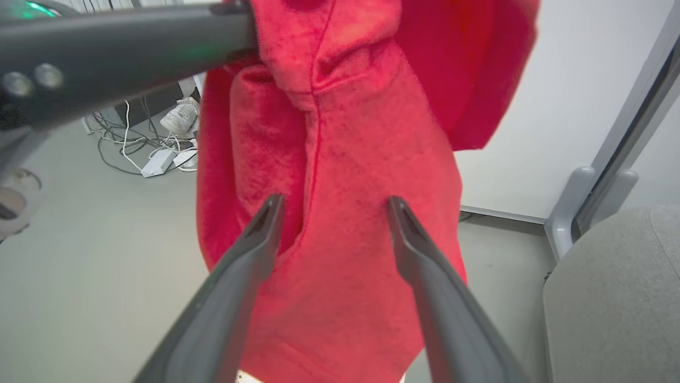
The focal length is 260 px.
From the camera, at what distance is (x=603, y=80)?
0.431 meters

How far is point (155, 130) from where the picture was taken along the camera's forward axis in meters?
1.425

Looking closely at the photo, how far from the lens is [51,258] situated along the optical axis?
76.9 cm

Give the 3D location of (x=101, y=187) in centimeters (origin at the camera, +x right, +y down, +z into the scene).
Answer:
(-100.1, -0.6, 106.6)

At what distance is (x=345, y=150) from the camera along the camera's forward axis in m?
0.101

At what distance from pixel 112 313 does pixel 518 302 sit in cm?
95.7

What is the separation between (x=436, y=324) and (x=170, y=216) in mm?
1018

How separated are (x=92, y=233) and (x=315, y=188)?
3.670ft

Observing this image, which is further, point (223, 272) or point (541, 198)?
point (541, 198)

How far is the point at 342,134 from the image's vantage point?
0.322 ft

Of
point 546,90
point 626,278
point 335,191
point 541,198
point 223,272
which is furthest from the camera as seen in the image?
point 541,198

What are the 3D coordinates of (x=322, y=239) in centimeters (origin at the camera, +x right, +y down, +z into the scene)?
(-0.7, 2.1, 11.2)

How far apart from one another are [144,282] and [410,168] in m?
0.831

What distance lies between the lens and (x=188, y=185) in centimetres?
102.1

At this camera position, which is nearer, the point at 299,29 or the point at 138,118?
the point at 299,29

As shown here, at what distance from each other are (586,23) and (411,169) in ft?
1.758

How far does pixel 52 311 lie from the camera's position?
2.048ft

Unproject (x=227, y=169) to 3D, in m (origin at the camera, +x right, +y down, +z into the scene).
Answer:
(-0.049, -0.009, 0.115)

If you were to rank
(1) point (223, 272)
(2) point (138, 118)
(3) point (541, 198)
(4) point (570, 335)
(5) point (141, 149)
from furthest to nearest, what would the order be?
(2) point (138, 118), (5) point (141, 149), (3) point (541, 198), (4) point (570, 335), (1) point (223, 272)

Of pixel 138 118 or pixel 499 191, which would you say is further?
pixel 138 118

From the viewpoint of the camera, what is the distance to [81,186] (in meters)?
1.080

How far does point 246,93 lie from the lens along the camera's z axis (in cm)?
8.8

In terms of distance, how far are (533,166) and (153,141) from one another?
1614 mm
